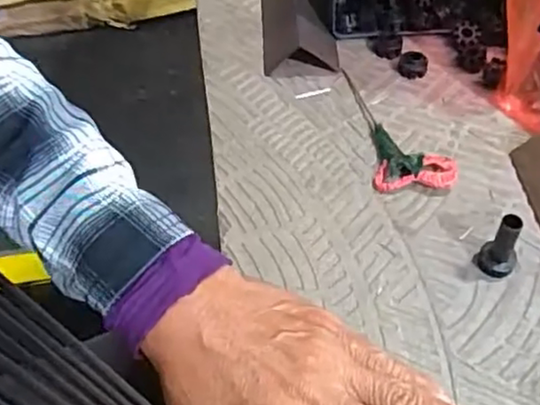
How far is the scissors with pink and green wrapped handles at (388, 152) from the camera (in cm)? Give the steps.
Endpoints: (342, 74), (457, 171)
Real span: about 9.1 cm
Span in pixels = sqrt((457 - 342)^2 + (171 - 74)^2) = 150 px
Focal length: about 650 px
Depth = focal length * real span / span in pixels = 650 * 9.1 / 150 = 39.4 cm
